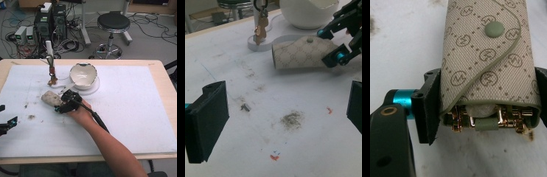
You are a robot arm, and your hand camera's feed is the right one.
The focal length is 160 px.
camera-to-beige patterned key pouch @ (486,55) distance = 85 millimeters
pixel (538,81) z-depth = 89 millimeters
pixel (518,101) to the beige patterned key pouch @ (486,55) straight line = 29 millimeters
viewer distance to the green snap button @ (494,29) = 87 millimeters
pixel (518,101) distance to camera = 75 millimeters
